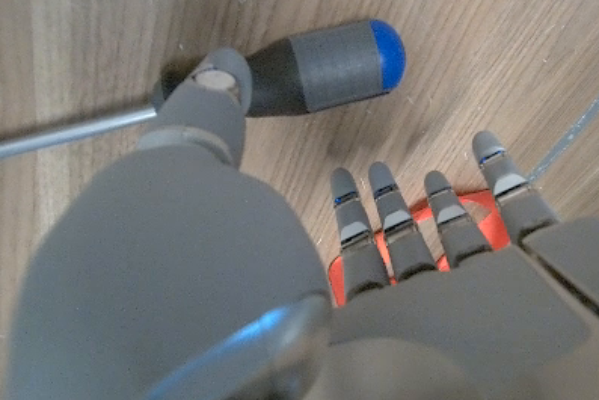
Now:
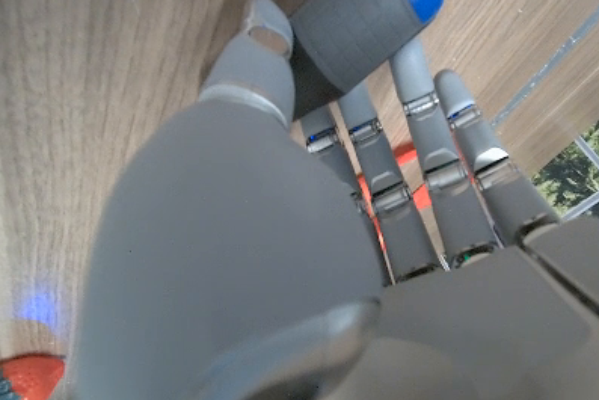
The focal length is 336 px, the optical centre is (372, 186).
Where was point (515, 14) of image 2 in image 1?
[539, 63]
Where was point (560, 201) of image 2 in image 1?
out of view
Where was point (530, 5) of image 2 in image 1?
[555, 55]
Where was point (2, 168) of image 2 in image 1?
[69, 193]
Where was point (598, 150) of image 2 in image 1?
out of view
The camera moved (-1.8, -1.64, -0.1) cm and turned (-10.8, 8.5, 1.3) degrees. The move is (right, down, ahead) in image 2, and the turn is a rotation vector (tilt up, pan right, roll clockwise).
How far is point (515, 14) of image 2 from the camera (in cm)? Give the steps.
Match in image 1: (539, 63)
Lens distortion: small, but non-square pixels can throw off triangulation
Depth by eye ≈ 23.3 cm
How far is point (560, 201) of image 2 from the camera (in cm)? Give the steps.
Match in image 1: out of view, so can't triangulate
Depth by eye ≈ 54.4 cm
